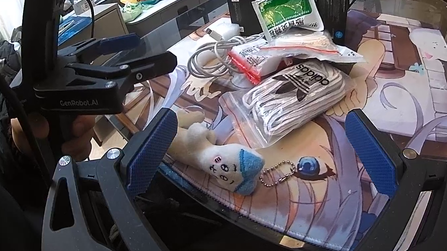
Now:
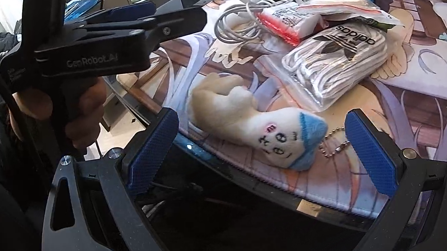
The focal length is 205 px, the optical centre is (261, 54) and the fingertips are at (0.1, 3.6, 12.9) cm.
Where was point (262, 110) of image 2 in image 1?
[219, 143]
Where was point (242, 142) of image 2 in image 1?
[199, 167]
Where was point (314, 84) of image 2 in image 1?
[264, 122]
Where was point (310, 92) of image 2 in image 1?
[259, 129]
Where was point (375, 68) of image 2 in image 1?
[330, 106]
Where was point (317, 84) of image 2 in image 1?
[266, 123]
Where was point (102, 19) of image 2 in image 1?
[93, 50]
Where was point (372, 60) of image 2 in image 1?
[325, 99]
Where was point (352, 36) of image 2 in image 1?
[309, 76]
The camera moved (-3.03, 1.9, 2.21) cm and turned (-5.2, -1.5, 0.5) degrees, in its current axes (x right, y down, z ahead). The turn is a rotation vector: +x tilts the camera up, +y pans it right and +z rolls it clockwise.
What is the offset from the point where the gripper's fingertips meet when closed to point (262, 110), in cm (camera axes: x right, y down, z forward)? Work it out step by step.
In image 1: (219, 143)
Lens distortion: too large to triangulate
Depth ≈ 14.9 cm
Right of the camera = (x - centre x) · depth / focal length = (262 - 261) · 14.9 / 205 = 0.1 cm
Down from the camera = (y - centre y) · depth / focal length = (110 - 54) · 14.9 / 205 = 4.1 cm
Offset = (right, down, depth) - fingertips = (0.1, 4.1, 14.9) - (0.1, 3.6, 12.9) = (0.0, 0.5, 2.0) cm
Between the fingers? no
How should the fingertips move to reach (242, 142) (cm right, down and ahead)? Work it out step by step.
In image 1: (199, 167)
Lens distortion: too large to triangulate
Depth ≈ 11.5 cm
Right of the camera ≈ -1.2 cm
Down from the camera ≈ 5.3 cm
Offset = (right, down, depth) - fingertips = (-1.2, 5.3, 11.5) - (0.1, 3.6, 12.9) = (-1.3, 1.7, -1.4) cm
Between the fingers? maybe
